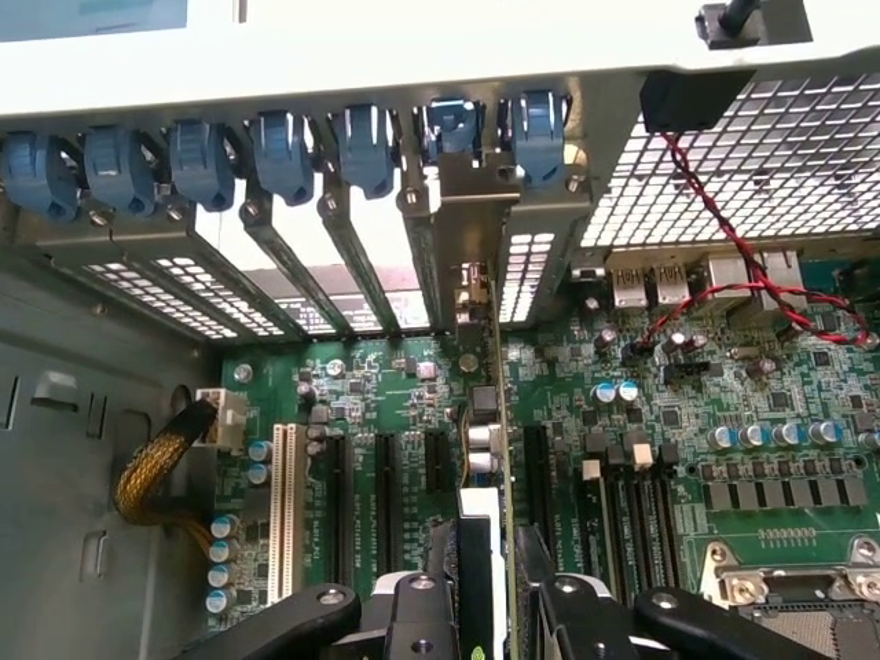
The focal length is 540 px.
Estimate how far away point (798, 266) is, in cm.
22.8
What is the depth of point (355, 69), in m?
0.098
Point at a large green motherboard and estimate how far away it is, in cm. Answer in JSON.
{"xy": [637, 528], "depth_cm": 21.2}
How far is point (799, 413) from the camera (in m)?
0.222
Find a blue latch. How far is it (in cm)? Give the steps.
Location: (37, 178)
Endpoints: (39, 135), (39, 212)
Size in pixels = 212 - 135 = 77 px
Real size ≈ 1.8 cm
Distance from the camera = focal length × real size / size in pixels = 540 × 1.8 / 77 = 12.6 cm
